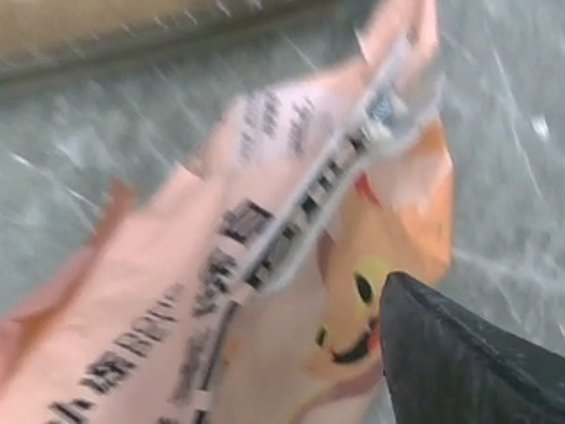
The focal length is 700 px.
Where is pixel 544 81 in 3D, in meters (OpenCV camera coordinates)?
(0.149, -0.075, 0.415)

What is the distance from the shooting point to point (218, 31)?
35.4 cm

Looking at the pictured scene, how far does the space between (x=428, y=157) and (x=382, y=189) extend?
0.081 feet

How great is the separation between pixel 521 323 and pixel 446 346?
0.283 m

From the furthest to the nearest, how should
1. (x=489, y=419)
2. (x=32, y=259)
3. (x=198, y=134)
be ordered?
(x=198, y=134) → (x=32, y=259) → (x=489, y=419)

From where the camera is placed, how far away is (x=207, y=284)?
0.217m

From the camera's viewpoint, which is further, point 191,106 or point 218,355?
point 191,106

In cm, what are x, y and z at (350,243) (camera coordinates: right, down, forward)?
(2.4, 1.1, 25.4)

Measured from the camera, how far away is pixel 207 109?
39.7 centimetres

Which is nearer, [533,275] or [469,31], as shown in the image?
[533,275]

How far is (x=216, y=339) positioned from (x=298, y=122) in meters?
0.129

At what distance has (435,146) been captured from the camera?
11.41 inches

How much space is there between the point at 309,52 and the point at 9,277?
0.212 metres

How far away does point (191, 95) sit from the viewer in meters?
0.399

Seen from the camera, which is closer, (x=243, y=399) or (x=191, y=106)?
(x=243, y=399)

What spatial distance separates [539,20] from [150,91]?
23.3cm

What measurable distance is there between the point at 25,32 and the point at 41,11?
1.4 centimetres

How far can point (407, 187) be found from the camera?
11.58 inches

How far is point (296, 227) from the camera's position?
0.659 ft

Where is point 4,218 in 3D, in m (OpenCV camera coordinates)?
(-0.153, 0.003, 0.371)

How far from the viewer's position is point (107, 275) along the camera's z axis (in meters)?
0.246

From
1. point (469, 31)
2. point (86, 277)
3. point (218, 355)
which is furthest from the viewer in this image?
point (469, 31)

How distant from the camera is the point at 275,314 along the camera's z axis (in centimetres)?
21.0
